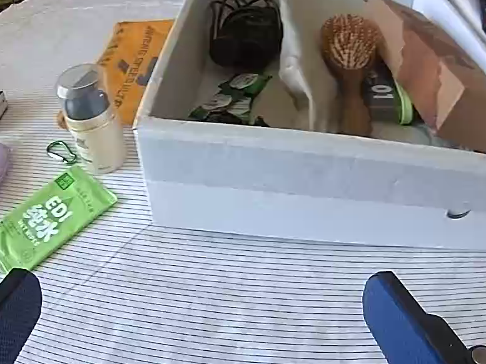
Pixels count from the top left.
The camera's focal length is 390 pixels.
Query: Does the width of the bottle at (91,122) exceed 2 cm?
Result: Yes.
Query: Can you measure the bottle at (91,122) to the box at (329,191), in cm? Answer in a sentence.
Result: My estimate is 20.2 cm.
